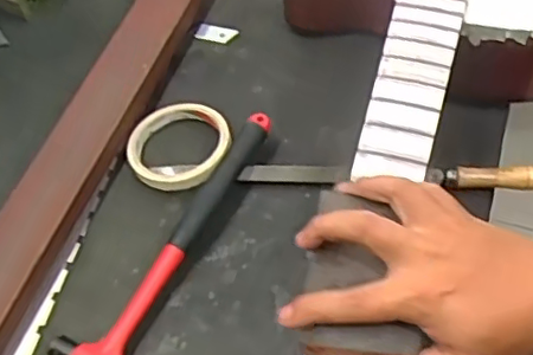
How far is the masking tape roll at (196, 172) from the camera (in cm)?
59.8
